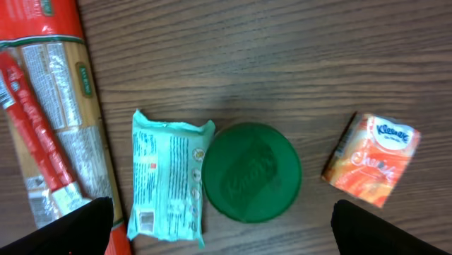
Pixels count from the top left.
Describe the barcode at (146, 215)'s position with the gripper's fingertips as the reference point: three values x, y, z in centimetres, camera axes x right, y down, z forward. (-7.3, 5.0, 12.2)
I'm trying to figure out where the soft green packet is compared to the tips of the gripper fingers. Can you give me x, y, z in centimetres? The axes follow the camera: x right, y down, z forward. (-4.8, -1.9, 11.1)
